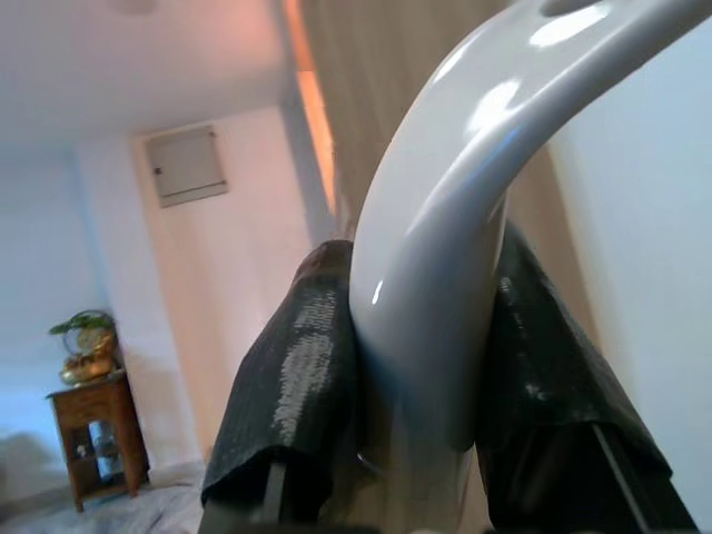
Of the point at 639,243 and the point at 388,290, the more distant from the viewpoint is the point at 639,243.
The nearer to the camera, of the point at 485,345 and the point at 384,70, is the point at 485,345.
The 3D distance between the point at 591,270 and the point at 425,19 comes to 62.2 cm.
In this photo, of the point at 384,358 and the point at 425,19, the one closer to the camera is the point at 384,358.
